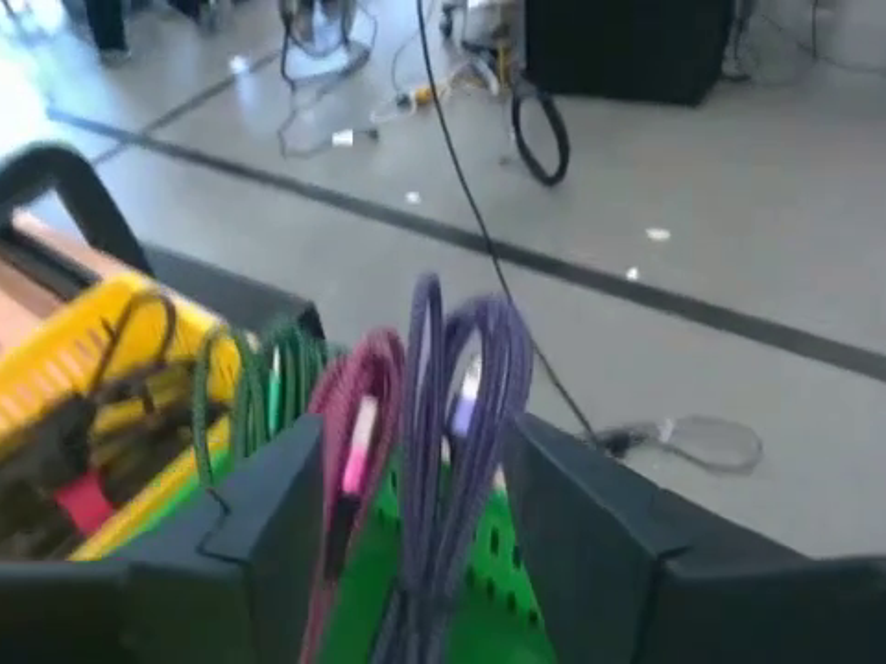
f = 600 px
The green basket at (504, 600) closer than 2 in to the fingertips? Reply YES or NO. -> NO
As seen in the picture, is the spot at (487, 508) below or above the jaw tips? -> below
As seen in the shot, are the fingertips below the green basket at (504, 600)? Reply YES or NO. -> NO
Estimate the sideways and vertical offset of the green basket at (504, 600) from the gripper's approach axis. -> 1.3 in to the right, 3.2 in down
